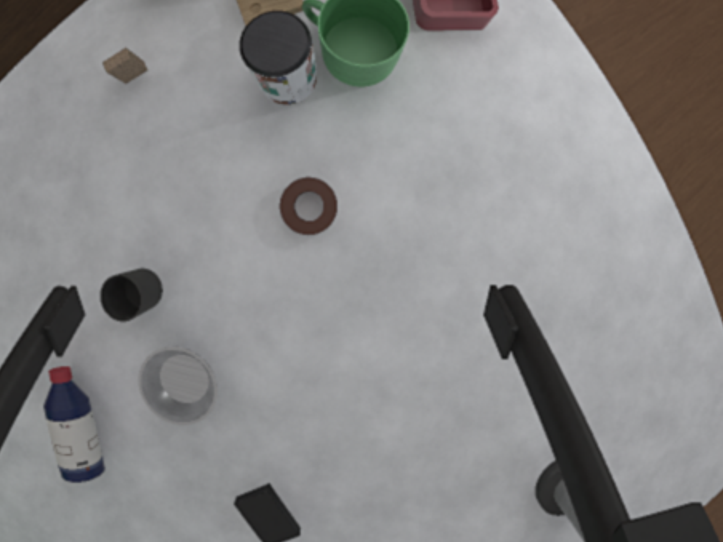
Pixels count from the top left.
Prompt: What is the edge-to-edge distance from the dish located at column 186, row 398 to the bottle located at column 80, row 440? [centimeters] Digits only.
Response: 8.0

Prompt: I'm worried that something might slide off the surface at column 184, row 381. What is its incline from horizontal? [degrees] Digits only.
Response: 0

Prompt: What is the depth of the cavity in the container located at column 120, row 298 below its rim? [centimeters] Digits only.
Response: 6.3

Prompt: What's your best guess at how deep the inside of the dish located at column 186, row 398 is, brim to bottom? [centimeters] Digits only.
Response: 2.8

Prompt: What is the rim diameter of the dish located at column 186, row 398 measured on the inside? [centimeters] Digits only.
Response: 9.0

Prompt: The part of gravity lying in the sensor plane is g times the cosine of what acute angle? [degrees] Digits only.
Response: 83

